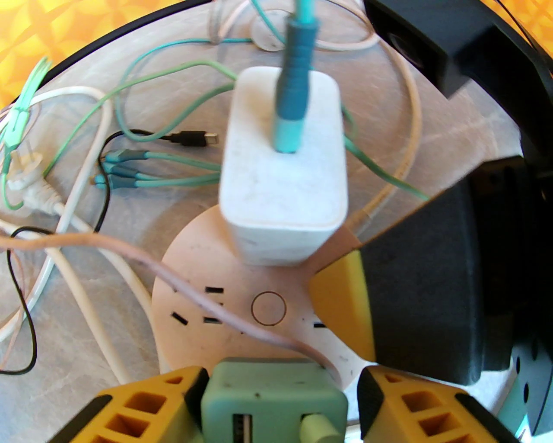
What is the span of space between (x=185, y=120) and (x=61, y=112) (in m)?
0.120

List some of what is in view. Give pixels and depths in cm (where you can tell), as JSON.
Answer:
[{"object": "round socket", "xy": [202, 316], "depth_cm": 11.4}, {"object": "pink cord", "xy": [131, 250]}, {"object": "green plug", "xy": [267, 402], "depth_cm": 6.6}, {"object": "white charger", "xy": [281, 182], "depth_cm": 6.9}]

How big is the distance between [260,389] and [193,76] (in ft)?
0.654

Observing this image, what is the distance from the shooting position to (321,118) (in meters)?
0.075

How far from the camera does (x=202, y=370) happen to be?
83 mm

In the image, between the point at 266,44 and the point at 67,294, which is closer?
the point at 67,294

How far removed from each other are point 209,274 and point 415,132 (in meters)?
0.168

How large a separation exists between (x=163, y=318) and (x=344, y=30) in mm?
267

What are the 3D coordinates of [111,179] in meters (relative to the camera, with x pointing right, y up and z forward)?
(-0.095, 0.030, 0.145)

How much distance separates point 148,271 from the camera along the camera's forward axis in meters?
0.144

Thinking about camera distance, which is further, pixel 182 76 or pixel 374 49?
pixel 374 49

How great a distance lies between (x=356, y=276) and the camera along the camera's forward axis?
3.11 inches

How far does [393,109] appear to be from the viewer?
0.188 metres

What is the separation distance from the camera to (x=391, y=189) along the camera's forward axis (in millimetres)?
166

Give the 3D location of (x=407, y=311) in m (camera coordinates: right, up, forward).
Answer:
(0.036, -0.022, 0.071)

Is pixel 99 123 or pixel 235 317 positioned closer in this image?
pixel 235 317

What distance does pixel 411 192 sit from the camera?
0.165 m

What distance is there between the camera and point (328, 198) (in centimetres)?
6.9
